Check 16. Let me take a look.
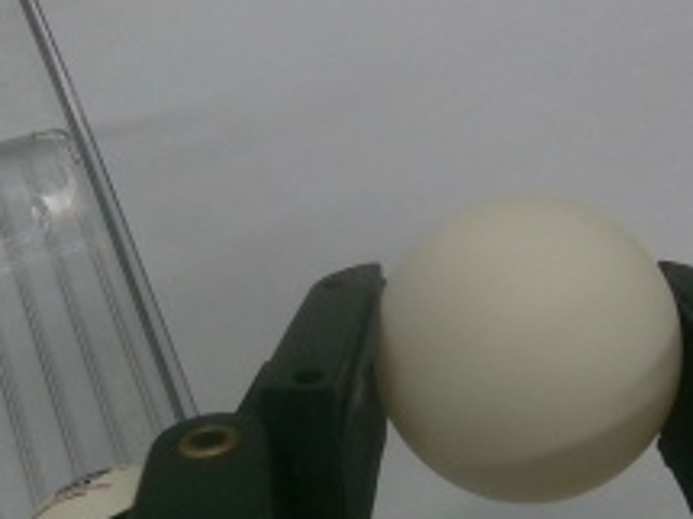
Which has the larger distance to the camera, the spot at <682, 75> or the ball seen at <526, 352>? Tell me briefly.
Probably the spot at <682, 75>.
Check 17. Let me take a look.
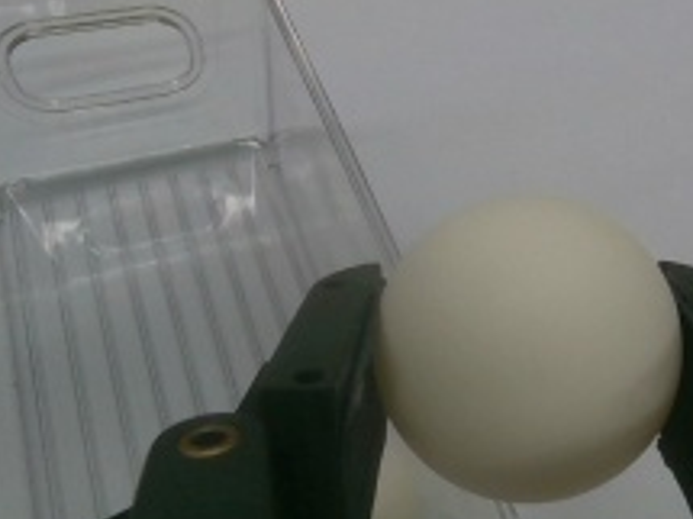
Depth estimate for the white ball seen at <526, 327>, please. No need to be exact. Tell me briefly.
7 cm, roughly.
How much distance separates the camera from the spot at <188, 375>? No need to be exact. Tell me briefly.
Close to 22 cm.
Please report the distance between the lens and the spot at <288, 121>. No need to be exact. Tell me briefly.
28 cm.
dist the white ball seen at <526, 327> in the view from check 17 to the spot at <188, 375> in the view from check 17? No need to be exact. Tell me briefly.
Somewhere around 17 cm.
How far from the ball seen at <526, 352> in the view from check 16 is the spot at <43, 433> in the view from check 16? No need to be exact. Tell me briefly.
Close to 16 cm.
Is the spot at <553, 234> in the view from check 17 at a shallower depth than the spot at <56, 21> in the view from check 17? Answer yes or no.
yes
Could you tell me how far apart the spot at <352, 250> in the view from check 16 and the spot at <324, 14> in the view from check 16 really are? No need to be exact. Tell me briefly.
Around 11 cm.
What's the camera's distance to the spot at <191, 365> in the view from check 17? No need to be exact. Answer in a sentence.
It's roughly 22 cm from the lens.
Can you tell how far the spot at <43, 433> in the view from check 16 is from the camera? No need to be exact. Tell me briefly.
Roughly 19 cm from the viewpoint.
